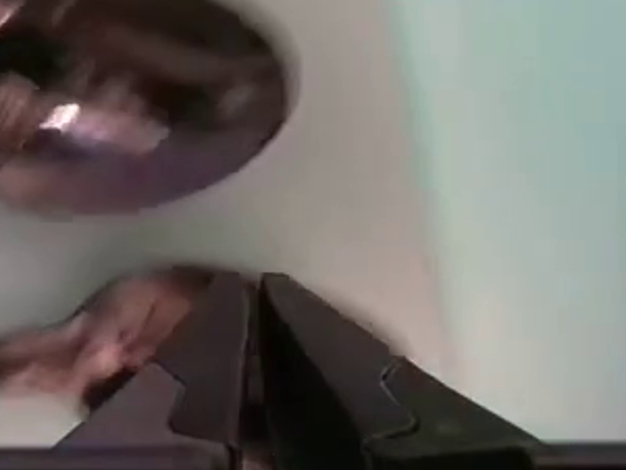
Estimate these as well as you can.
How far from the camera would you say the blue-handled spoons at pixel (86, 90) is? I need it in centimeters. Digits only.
10
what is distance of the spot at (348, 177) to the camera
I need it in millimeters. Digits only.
148
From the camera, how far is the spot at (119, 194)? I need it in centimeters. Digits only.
11
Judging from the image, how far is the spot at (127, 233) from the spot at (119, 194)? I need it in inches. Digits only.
1
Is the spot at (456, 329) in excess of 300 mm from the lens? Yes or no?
no
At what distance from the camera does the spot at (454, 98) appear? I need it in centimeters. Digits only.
15
